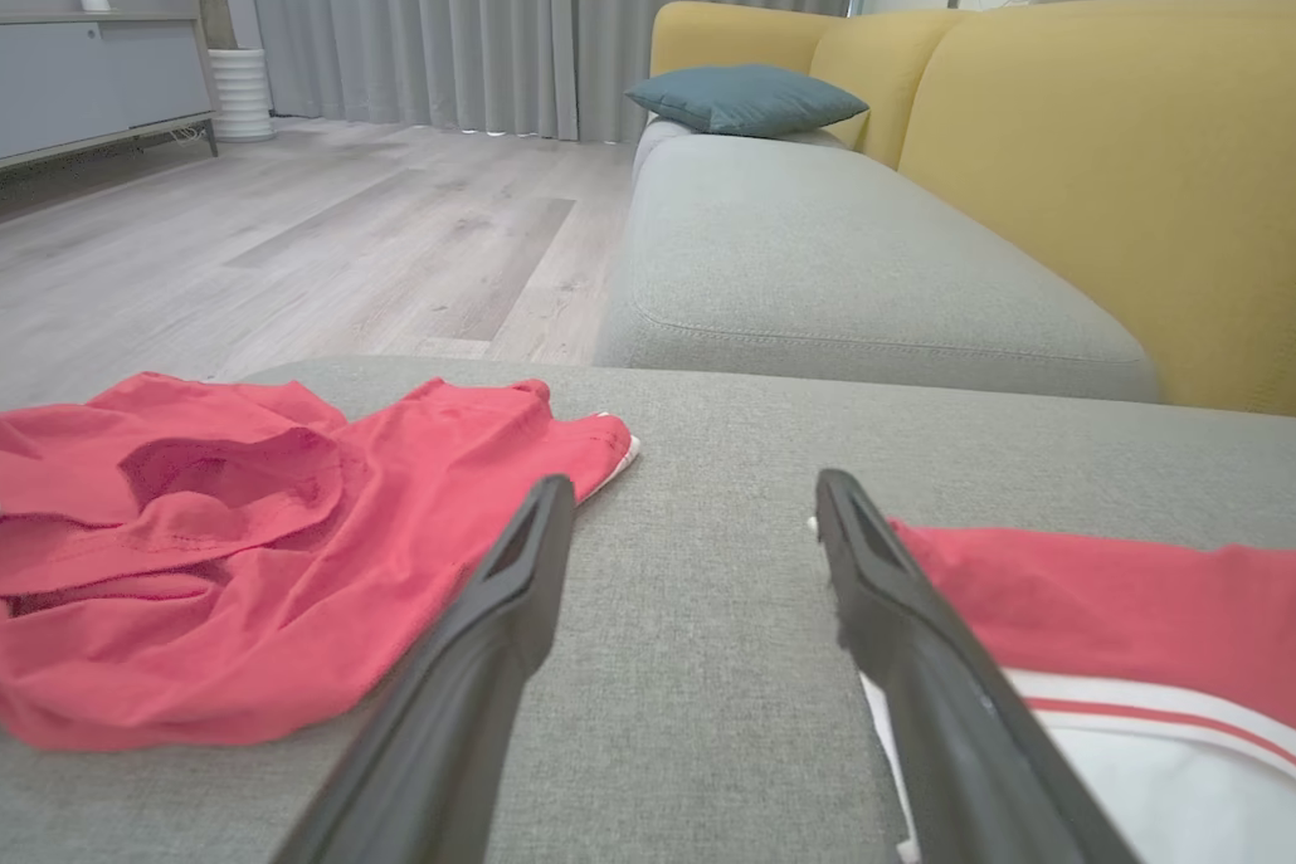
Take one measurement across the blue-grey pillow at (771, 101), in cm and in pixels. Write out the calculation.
Real size ~ 64.8 cm
Edges: (628, 91), (868, 108)
Size in pixels = sqrt((868 - 628)**2 + (108 - 91)**2) = 241 px
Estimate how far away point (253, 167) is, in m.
2.265
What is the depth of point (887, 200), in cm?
93.2
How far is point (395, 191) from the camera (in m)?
2.126
